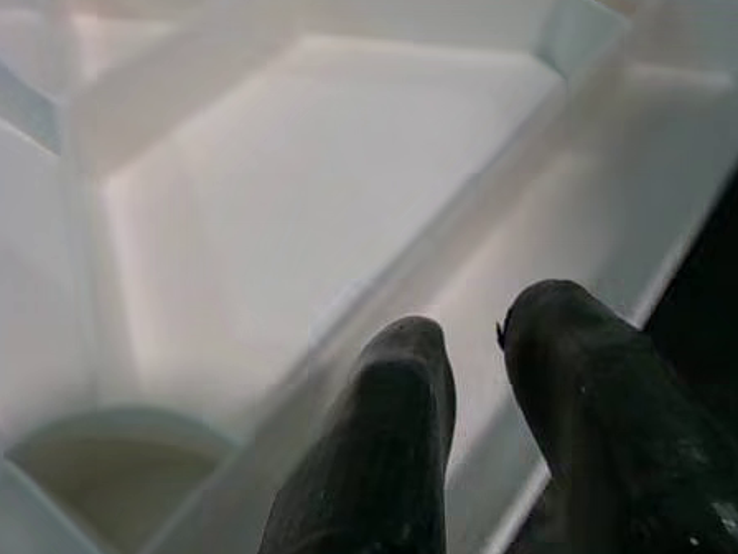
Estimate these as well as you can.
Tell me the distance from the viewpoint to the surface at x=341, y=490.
2.5 in

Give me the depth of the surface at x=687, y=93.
7.4 in

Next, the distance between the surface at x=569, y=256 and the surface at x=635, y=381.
3.5 in

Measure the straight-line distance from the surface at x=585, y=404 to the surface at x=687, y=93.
6.0 in

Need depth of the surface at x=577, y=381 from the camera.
2.9 in

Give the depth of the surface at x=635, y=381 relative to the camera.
2.7 in

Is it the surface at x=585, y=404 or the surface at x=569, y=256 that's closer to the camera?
the surface at x=585, y=404

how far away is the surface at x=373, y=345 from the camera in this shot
3.4 in

